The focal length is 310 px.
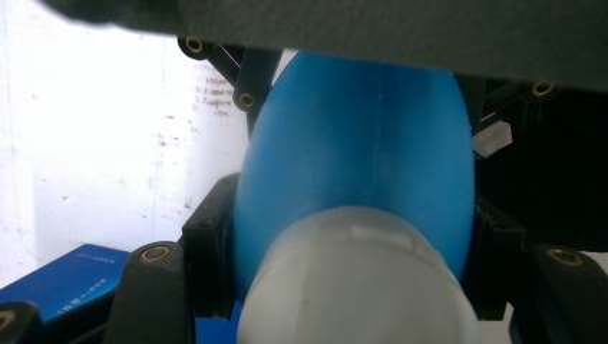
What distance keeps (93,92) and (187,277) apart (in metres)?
0.37

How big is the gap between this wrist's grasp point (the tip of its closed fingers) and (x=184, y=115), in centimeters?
27.7

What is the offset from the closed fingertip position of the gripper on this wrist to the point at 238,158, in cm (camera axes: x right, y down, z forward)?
(-8.3, -2.3, 23.4)

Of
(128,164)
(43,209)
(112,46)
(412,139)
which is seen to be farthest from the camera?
(43,209)

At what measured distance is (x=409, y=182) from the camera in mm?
69

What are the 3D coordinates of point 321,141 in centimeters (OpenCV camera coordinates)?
(0.4, -0.7, 7.1)

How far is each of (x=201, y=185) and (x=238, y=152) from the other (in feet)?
0.20

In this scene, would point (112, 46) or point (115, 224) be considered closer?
point (112, 46)

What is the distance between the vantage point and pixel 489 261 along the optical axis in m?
0.07

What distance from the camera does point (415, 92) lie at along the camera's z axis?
0.07 metres

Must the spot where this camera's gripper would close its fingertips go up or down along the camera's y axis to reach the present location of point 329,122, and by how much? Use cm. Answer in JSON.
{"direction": "up", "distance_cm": 1.9}

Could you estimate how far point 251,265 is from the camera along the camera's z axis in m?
0.07

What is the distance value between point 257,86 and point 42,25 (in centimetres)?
36.4

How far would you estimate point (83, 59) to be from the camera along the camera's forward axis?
13.27 inches

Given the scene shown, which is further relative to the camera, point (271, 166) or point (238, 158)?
point (238, 158)

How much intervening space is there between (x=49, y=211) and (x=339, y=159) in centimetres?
45.6

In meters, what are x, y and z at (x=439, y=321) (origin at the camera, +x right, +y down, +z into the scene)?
(0.022, 0.025, 0.051)

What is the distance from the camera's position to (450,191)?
0.240ft

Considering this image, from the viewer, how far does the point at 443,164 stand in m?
0.07

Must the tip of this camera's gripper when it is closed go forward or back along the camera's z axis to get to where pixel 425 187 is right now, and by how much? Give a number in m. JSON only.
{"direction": "back", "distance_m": 0.043}

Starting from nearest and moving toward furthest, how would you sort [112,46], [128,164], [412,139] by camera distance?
[412,139], [112,46], [128,164]

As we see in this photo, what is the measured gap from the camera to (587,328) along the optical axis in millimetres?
50

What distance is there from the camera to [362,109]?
0.07m

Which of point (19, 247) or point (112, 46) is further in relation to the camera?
point (19, 247)

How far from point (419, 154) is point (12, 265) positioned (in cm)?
54.9

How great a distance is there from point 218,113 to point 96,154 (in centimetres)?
15.7

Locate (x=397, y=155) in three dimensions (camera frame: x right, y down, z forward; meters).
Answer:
(0.021, -0.004, 0.069)
